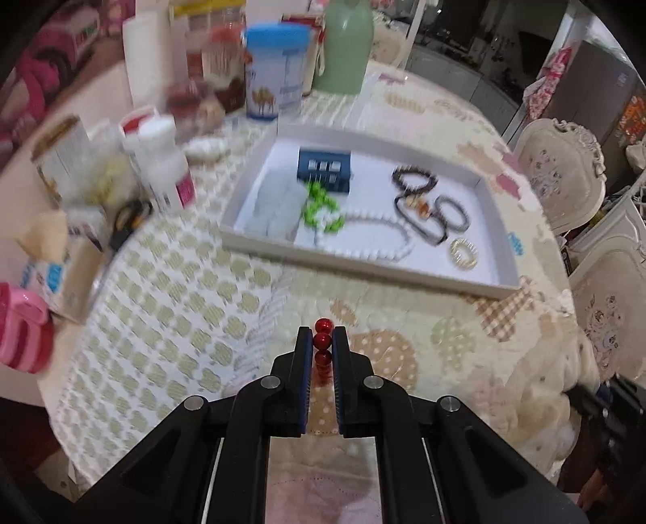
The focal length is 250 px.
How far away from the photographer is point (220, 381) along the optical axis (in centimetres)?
17.8

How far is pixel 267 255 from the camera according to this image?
23.8cm

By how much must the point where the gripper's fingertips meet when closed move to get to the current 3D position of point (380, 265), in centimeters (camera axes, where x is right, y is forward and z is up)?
(5.1, 8.6, 3.9)

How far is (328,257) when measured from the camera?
217 mm

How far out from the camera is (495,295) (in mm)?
240

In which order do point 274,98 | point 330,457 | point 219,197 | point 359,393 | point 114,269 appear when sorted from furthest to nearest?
point 274,98 > point 219,197 > point 114,269 > point 330,457 > point 359,393

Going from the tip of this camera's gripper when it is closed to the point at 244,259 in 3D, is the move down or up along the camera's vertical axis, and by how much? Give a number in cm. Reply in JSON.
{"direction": "up", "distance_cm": 4.5}

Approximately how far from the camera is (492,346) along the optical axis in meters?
0.223

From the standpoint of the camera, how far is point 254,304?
215mm

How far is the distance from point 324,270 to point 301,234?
46 mm

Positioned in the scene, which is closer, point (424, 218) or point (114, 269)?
point (114, 269)

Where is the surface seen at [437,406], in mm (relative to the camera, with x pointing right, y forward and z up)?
(36, 64, -43)

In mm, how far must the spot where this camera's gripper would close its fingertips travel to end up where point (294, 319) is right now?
87

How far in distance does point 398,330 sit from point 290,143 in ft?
0.956

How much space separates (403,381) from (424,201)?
0.731 feet

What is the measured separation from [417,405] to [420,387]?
15.3cm

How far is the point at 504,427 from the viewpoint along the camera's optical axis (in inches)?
6.97

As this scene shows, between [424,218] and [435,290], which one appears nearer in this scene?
[435,290]

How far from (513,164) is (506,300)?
0.454 m

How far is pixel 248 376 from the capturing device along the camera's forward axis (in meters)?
0.184

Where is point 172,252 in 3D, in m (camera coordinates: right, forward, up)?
(-0.156, 0.223, 0.018)

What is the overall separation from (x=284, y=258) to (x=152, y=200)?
0.193 m

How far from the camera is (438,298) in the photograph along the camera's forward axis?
24.2cm

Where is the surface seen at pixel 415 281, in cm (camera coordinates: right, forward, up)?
(9.1, 23.5, -1.1)

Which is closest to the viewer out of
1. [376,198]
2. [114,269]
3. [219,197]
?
[114,269]

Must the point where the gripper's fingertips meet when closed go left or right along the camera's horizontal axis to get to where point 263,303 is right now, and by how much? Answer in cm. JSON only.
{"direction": "left", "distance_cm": 5.3}

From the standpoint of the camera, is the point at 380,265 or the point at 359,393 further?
the point at 380,265
